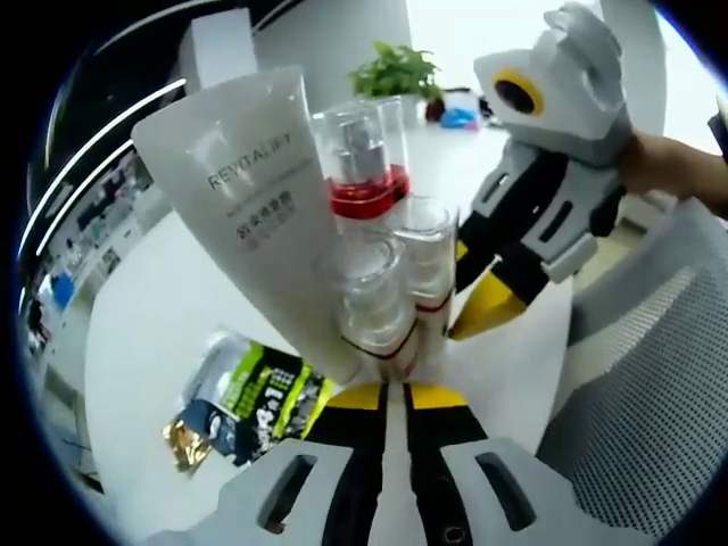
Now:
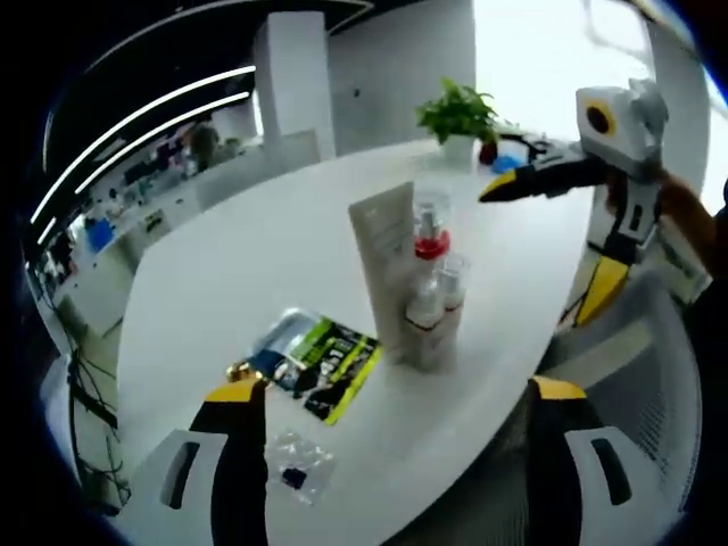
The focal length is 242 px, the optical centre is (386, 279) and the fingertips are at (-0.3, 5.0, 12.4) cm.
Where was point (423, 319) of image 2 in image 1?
[374, 338]
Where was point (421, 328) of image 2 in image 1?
[376, 355]
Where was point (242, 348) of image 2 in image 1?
[175, 398]
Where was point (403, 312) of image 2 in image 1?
[336, 330]
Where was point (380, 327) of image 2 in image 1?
[306, 354]
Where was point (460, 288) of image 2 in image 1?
[446, 263]
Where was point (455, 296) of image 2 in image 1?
[438, 281]
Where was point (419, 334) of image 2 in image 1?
[378, 364]
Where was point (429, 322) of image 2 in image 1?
[387, 342]
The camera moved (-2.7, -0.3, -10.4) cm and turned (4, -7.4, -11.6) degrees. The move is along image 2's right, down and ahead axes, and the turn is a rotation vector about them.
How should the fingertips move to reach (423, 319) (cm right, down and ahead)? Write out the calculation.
Same point in image 1: (374, 338)
Lens distortion: small
With the camera's turn undone = (374, 338) rotated by (-4, 7.4, 11.6) degrees = (392, 356)
Shift in y = 356 − 319 = 37 px
Pixels from centre = 356 − 279 = 77 px
Depth = (focal length × move down − pixels from centre × move ahead) / shift = (242 × (-0.3) − 77 × (-10.4)) / 37 = (-72.6 − (-800.8)) / 37 = 728.2 / 37 = 19.7 cm
Right of the camera = (x − centre x) × depth / focal length = (423 − 386) × 19.7 / 242 = 3.0 cm
Down from the camera = (y − centre y) × depth / focal length = (319 − 279) × 19.7 / 242 = 3.3 cm
From the fingertips = (right, down, depth) − fingertips = (3.0, 3.3, 19.7) − (-0.3, 5.0, 12.4) = (3.3, -1.7, 7.3) cm
Between the fingers? no
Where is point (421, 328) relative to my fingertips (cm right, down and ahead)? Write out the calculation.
Same point in image 1: (376, 355)
Lens distortion: small
With the camera's turn undone = (376, 355) rotated by (-4, 7.4, 11.6) degrees = (390, 373)
Shift in y = 373 − 328 = 45 px
Pixels from centre = 373 − 279 = 94 px
Depth = (focal length × move down − pixels from centre × move ahead) / shift = (242 × (-0.3) − 94 × (-10.4)) / 45 = (-72.6 − (-977.6)) / 45 = 905 / 45 = 20.1 cm
Right of the camera = (x − centre x) × depth / focal length = (421 − 386) × 20.1 / 242 = 2.9 cm
Down from the camera = (y − centre y) × depth / focal length = (328 − 279) × 20.1 / 242 = 4.1 cm
From the fingertips = (right, down, depth) − fingertips = (2.9, 4.1, 20.1) − (-0.3, 5.0, 12.4) = (3.2, -0.9, 7.7) cm
Between the fingers? no
